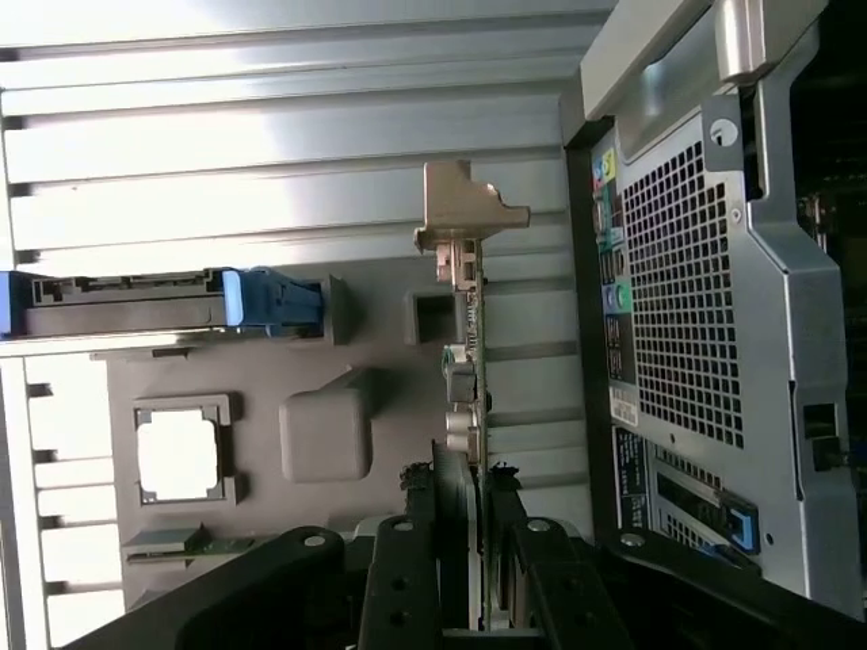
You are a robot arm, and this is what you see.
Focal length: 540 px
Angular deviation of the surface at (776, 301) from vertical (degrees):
3
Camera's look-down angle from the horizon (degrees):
89
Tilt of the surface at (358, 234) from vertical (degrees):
90
